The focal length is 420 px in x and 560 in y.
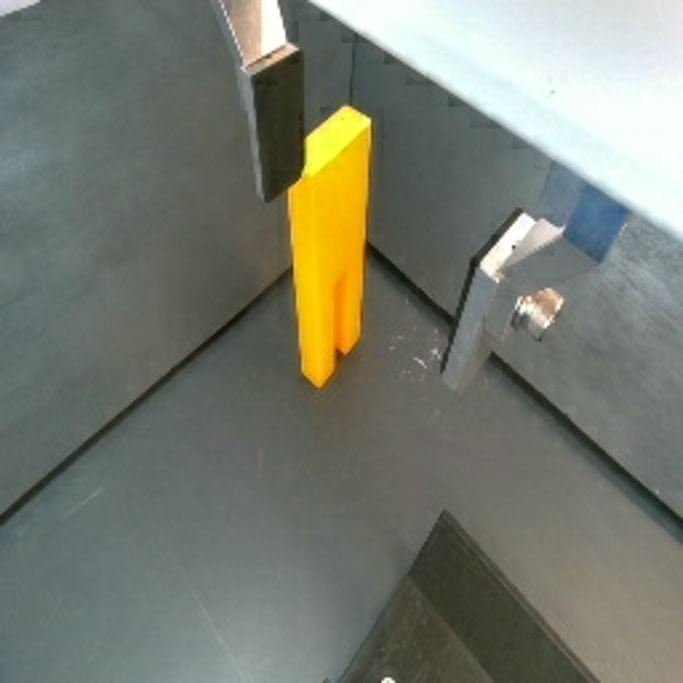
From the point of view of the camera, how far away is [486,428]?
315 mm

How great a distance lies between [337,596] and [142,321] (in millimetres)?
207

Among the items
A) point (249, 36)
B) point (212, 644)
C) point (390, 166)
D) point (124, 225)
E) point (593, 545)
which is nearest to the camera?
point (249, 36)

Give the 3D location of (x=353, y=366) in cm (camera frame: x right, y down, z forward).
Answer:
(1.6, 1.4, 34.2)

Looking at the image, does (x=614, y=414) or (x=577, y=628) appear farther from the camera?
(x=614, y=414)

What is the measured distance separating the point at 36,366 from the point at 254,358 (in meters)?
0.152

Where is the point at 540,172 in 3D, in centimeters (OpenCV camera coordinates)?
(16.0, -10.0, 32.1)

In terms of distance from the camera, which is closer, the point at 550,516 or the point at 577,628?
the point at 577,628

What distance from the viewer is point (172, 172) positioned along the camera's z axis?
0.326 metres

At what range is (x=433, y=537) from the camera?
0.822 ft

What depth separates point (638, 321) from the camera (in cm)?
28.6

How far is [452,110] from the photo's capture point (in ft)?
1.175

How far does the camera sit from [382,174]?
38.9 centimetres

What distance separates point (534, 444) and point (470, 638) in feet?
0.402

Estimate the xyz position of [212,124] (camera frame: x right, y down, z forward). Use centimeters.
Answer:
(-9.9, -13.6, 34.1)

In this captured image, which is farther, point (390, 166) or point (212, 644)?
point (390, 166)

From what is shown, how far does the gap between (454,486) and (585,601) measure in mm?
93

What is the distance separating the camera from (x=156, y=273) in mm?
322

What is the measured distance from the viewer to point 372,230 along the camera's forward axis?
0.392 m

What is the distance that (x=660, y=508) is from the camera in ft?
0.940

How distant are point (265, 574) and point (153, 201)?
0.222 m

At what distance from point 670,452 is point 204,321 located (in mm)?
344

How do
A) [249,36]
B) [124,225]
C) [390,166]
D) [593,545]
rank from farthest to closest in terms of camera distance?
[390,166] → [124,225] → [593,545] → [249,36]
